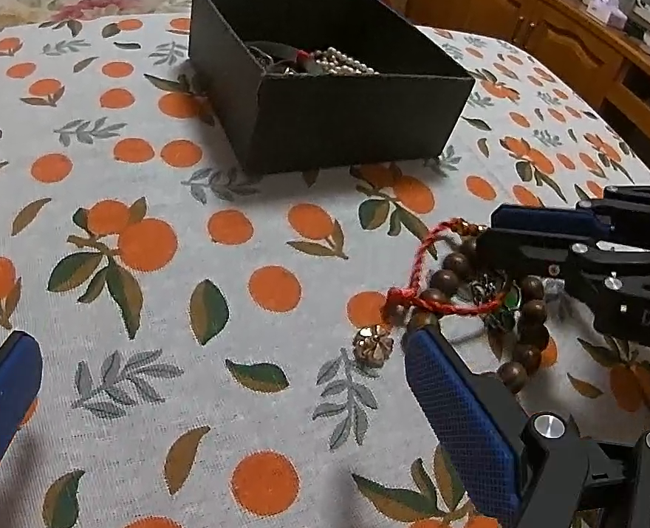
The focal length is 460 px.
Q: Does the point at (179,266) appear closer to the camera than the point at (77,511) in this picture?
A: no
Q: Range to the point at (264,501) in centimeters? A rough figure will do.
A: 13 centimetres
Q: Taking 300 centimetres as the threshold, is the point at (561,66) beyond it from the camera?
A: no
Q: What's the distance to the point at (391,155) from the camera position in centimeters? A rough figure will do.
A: 25 centimetres
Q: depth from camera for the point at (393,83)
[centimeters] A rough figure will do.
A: 20 centimetres
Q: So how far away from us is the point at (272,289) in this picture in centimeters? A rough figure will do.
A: 18 centimetres
